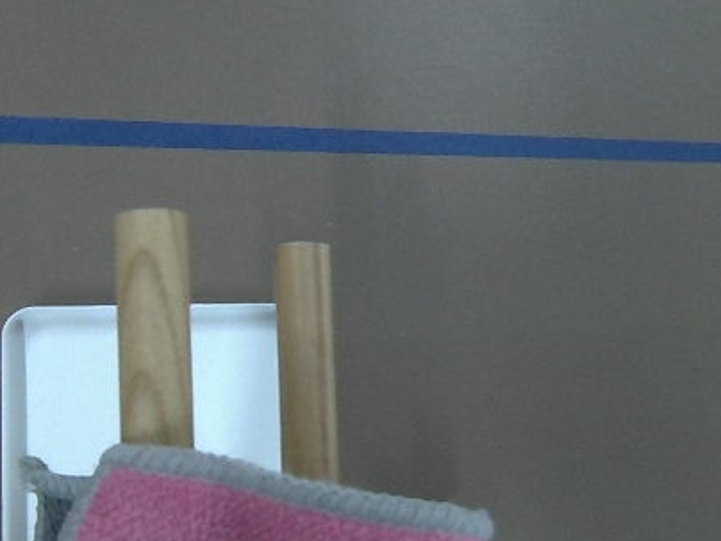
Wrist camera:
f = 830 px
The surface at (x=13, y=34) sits 309mm from the camera.
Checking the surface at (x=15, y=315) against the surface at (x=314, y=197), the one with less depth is the surface at (x=15, y=315).
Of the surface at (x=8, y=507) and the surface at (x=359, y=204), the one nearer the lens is the surface at (x=8, y=507).
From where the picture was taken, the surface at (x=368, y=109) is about 351mm away.
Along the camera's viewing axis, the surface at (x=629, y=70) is 400mm out.
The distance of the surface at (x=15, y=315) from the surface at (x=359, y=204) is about 137mm.
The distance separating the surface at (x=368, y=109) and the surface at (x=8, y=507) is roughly 204mm.
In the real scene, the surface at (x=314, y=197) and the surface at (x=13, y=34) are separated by 124mm, point to point.
